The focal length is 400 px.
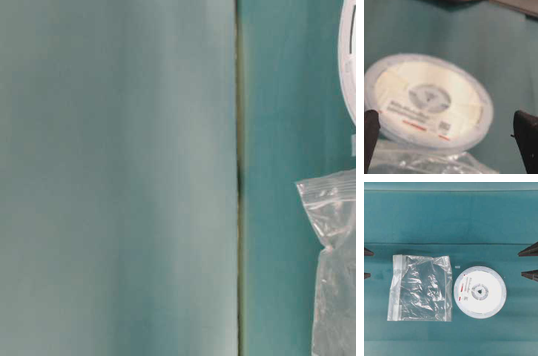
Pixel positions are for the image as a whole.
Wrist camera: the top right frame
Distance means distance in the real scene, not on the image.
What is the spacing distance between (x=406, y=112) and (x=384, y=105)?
0.97 inches

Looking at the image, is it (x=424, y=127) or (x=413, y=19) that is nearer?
(x=424, y=127)

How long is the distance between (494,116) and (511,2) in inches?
12.08

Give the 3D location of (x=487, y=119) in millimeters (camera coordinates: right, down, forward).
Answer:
(43, 39, 475)

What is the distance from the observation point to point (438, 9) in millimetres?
636

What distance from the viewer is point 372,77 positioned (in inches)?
18.39

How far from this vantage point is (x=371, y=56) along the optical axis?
0.507 meters

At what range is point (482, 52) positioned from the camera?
0.584m

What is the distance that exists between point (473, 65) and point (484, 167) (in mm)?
176

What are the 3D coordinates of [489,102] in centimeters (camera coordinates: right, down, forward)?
(4.7, 1.9, 49.8)

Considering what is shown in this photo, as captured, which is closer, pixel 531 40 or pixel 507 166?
pixel 507 166

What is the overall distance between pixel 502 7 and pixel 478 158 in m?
0.353

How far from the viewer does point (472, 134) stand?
1.478 feet

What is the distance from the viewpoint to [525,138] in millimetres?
144

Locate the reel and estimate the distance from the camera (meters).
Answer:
[427, 102], 0.466 meters

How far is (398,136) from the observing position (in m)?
0.416

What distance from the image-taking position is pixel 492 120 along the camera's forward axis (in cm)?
48.3
